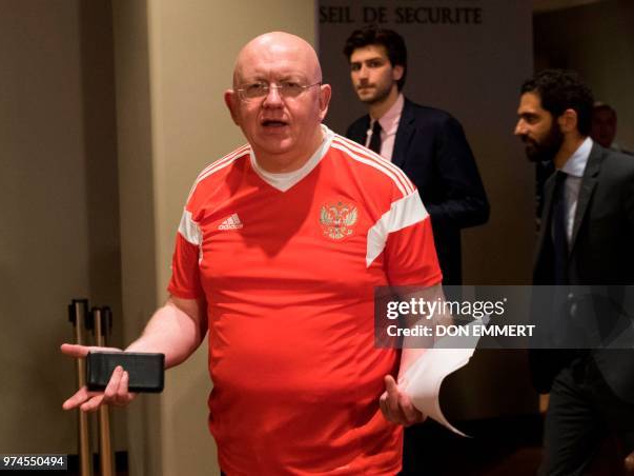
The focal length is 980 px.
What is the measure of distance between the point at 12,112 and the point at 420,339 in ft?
8.19

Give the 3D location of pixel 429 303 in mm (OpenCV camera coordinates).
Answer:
(250, 146, 2174)

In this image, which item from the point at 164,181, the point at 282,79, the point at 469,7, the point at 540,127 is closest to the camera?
the point at 282,79

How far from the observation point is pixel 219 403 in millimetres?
2246

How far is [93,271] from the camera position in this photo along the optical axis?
13.5ft

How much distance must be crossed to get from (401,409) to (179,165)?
126cm

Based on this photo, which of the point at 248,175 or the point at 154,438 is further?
the point at 154,438

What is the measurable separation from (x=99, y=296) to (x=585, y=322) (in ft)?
6.57

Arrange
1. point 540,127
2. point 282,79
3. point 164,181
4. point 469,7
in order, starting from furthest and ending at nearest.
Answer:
point 469,7 → point 540,127 → point 164,181 → point 282,79

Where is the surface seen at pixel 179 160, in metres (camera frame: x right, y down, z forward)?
(-0.41, -0.23, 2.93)

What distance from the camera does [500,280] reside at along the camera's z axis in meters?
5.41

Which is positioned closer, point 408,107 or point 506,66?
point 408,107

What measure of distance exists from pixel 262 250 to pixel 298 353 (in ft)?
0.78

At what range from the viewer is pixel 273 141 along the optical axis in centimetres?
211

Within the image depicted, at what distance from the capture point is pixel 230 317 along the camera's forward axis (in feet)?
7.11

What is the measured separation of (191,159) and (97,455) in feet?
5.86

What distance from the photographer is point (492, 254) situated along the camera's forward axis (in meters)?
5.40

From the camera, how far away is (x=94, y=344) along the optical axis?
359cm

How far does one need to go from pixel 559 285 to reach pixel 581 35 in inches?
177

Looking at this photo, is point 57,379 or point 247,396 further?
point 57,379

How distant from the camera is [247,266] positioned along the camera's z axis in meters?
2.15

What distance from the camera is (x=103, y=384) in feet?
6.64

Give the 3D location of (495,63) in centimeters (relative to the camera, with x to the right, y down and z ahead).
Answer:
(97, -95, 531)
